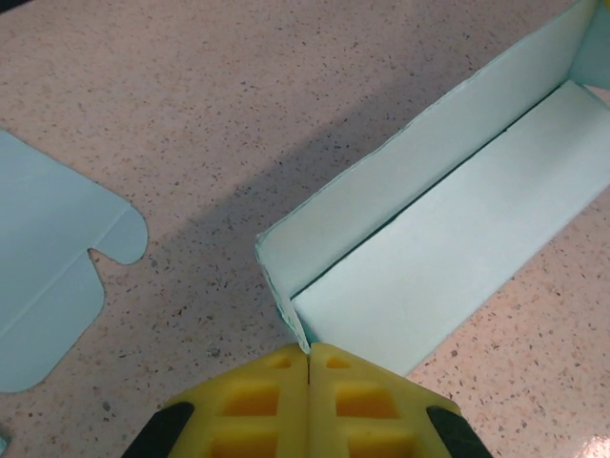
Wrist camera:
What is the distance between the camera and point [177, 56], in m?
Estimated at 0.336 metres.
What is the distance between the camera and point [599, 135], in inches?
The camera is 5.5 inches from point [599, 135].
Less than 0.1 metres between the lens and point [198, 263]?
no
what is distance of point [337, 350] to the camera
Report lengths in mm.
86 millimetres.
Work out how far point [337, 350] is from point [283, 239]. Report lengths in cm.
I get 3.5 centimetres.
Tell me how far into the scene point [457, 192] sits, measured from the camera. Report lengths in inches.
5.2 inches, roughly.
